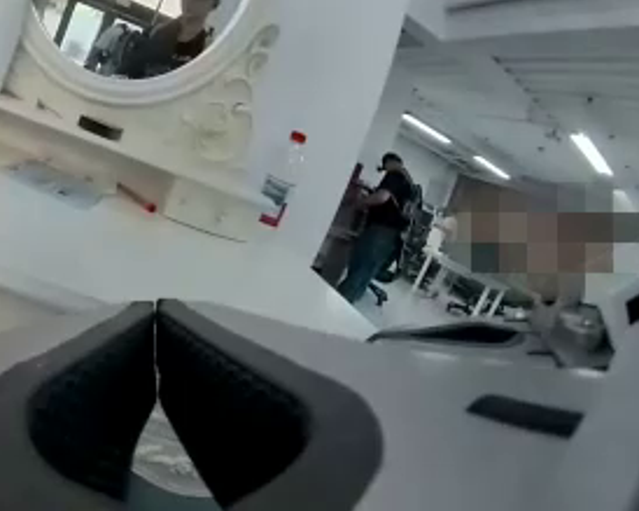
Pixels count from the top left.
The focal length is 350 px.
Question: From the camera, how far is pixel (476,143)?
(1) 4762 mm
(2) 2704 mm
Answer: (1) 4762 mm

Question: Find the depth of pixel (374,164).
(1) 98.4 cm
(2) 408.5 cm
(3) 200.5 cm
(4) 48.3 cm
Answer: (2) 408.5 cm

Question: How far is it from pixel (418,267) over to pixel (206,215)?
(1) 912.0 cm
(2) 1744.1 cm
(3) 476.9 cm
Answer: (3) 476.9 cm

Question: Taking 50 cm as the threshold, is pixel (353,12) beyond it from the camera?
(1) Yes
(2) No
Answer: (1) Yes

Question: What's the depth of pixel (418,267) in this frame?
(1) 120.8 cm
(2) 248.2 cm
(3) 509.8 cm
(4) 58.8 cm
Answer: (3) 509.8 cm

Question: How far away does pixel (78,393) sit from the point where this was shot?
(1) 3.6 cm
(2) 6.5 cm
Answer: (2) 6.5 cm

